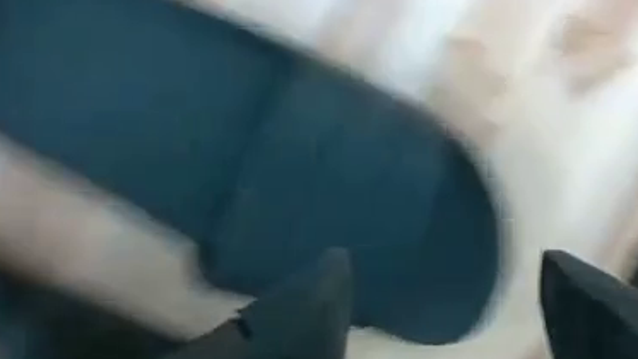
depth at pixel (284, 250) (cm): 21.9
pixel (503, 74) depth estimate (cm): 25.0
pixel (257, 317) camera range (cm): 7.6
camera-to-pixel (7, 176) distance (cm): 25.0
